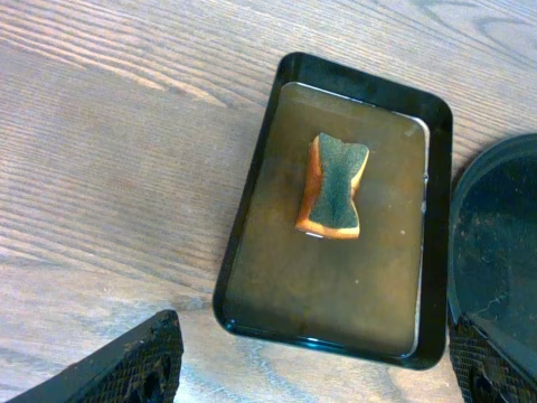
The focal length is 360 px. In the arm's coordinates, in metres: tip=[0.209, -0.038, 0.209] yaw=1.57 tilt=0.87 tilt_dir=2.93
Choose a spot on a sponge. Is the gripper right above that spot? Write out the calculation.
Sponge: pixel (328, 218)
Spot straight below the gripper: (247, 343)
Error right in the picture ≈ 0.059 m
Error up in the picture ≈ 0.102 m
Picture right, in the arm's axes = (cos(yaw), sin(yaw)) = (cos(1.57), sin(1.57)) = (0.001, 1.000)
Picture up, in the arm's axes = (-sin(yaw), cos(yaw)) = (-1.000, 0.001)
Move = error right × picture right + error up × picture up = 0.059 × (0.001, 1.000) + 0.102 × (-1.000, 0.001) = (-0.102, 0.059) m
Target = tip + move = (0.209, -0.038) + (-0.102, 0.059) = (0.107, 0.021) m
Distance to move = √((-0.102)² + 0.059²) = 0.118 m
Lined up (within 0.02 m)? 0.118 ≥ 0.02, so no
